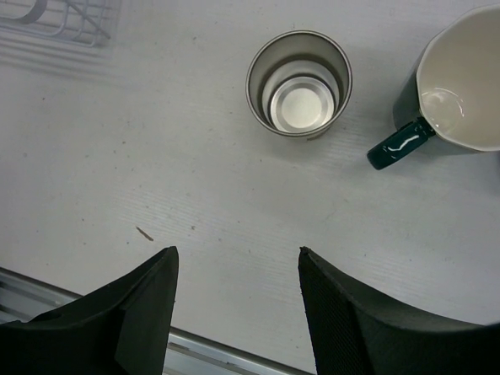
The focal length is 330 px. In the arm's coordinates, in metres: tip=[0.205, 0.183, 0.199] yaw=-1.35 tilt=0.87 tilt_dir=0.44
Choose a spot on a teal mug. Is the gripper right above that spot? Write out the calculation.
Teal mug: pixel (460, 84)
Going straight down, the gripper lands at: (284, 219)
Gap right in the picture ≈ 0.139 m
Gap up in the picture ≈ 0.108 m
Picture right, in the arm's axes = (cos(yaw), sin(yaw)) = (cos(-1.35), sin(-1.35)) = (0.219, -0.976)
Picture up, in the arm's axes = (-sin(yaw), cos(yaw)) = (0.976, 0.219)
Move = gap right × picture right + gap up × picture up = 0.139 × (0.219, -0.976) + 0.108 × (0.976, 0.219) = (0.136, -0.112) m
Goal = tip + move = (0.205, 0.183) + (0.136, -0.112) = (0.341, 0.071) m
Length of the move = √(0.136² + (-0.112)²) = 0.176 m
Lined up (within 0.02 m)? 0.176 ≥ 0.02, so no
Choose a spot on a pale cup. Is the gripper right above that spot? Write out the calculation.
Pale cup: pixel (300, 84)
Going straight down, the gripper lands at: (284, 219)
Gap right in the picture ≈ 0.015 m
Gap up in the picture ≈ 0.129 m
Picture right, in the arm's axes = (cos(yaw), sin(yaw)) = (cos(-1.35), sin(-1.35)) = (0.219, -0.976)
Picture up, in the arm's axes = (-sin(yaw), cos(yaw)) = (0.976, 0.219)
Move = gap right × picture right + gap up × picture up = 0.015 × (0.219, -0.976) + 0.129 × (0.976, 0.219) = (0.129, 0.014) m
Goal = tip + move = (0.205, 0.183) + (0.129, 0.014) = (0.334, 0.197) m
Length of the move = √(0.129² + 0.014²) = 0.130 m
Lined up (within 0.02 m)? 0.130 ≥ 0.02, so no
